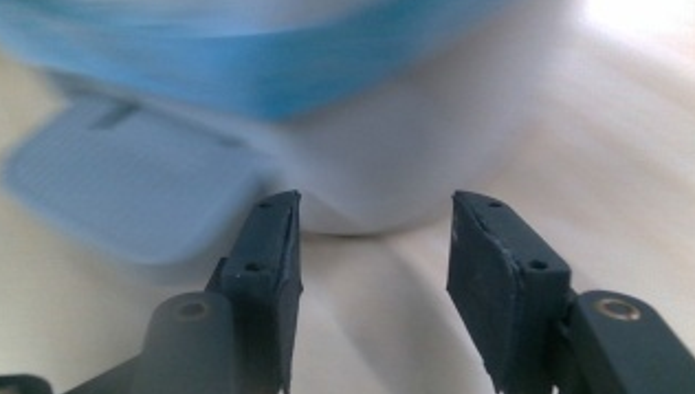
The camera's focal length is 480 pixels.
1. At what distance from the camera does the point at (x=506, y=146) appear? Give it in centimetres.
15.5 cm or so.
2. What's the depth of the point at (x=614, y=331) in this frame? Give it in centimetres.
Roughly 6.3 cm.
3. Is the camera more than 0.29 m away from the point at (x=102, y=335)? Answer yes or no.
No.
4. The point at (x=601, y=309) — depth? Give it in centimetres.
That's 6.8 cm.
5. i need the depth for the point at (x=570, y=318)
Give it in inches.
Close to 2.8 in.
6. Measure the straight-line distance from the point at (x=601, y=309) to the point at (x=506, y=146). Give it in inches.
Roughly 3.7 in.
